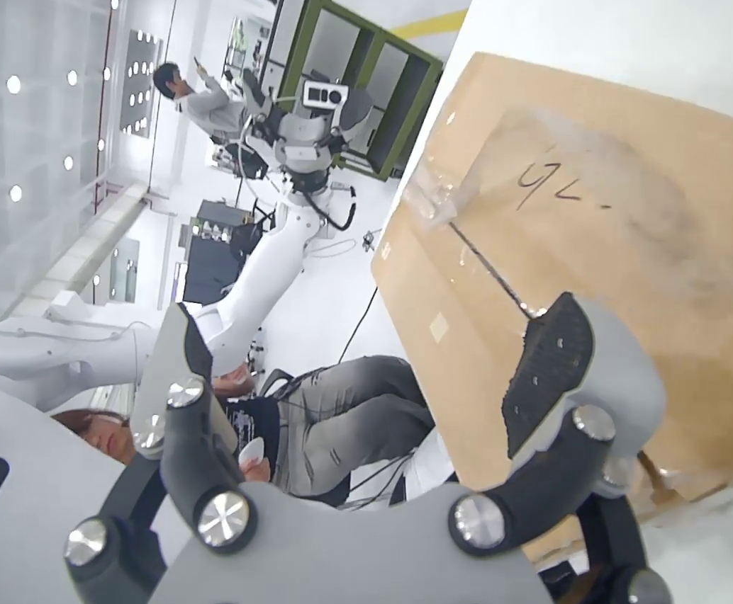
The depth at point x=65, y=238 is 552.6 centimetres.
Measured from the camera, the farther of point x=423, y=231 and point x=478, y=298 is point x=423, y=231.
Weighing point x=636, y=162 against point x=67, y=281 for camera distance, the nearer is point x=636, y=162.
Comparing how far point x=454, y=232 and point x=27, y=304 are from the camera, the farther is point x=27, y=304.
